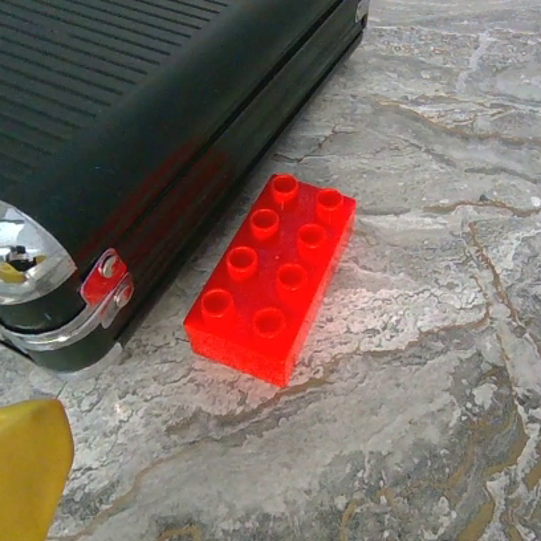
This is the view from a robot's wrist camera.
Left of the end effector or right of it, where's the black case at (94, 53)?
The answer is left.
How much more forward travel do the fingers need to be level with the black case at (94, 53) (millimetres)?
76 mm ahead.
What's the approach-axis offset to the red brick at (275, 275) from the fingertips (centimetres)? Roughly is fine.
6 cm or so.
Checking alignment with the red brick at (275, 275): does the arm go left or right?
Going by the photo, left.
